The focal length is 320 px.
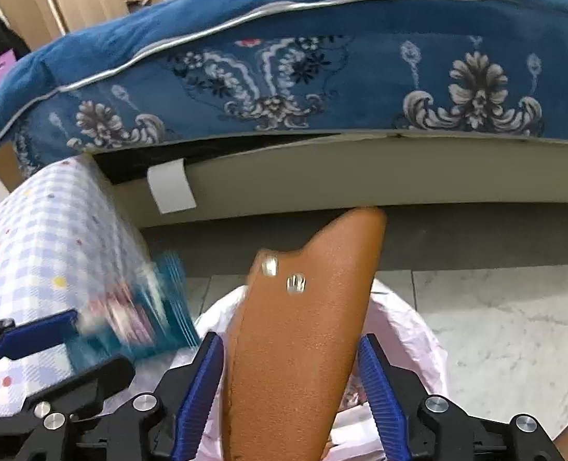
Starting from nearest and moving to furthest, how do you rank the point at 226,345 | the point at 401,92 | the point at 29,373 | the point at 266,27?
the point at 226,345
the point at 29,373
the point at 266,27
the point at 401,92

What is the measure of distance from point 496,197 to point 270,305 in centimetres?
58.8

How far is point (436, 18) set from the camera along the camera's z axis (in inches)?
11.70

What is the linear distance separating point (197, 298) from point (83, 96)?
49.3 centimetres

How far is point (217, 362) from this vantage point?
0.104 m

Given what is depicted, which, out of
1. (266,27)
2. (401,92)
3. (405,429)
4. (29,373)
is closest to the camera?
(405,429)

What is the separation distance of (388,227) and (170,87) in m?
0.554

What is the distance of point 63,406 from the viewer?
0.278 feet

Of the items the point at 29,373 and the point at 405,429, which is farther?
the point at 29,373

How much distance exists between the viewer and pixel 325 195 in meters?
0.583

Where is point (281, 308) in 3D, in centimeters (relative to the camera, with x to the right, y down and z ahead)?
(-0.1, 3.0, 12.2)

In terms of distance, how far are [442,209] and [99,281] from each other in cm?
73.7

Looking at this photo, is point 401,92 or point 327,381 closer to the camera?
point 327,381

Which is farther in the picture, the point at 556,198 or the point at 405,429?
the point at 556,198

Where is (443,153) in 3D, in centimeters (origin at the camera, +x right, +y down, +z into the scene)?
(26.3, -13.4, 47.6)

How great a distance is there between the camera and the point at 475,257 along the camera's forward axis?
614 mm

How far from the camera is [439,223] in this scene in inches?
27.64

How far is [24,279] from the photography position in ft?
0.767

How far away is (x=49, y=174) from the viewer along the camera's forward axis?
1.321 feet

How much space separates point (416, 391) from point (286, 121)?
0.426 m

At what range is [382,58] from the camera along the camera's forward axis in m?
0.356

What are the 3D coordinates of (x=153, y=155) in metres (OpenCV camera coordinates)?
(-0.237, -0.140, 0.541)

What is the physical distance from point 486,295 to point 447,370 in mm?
412
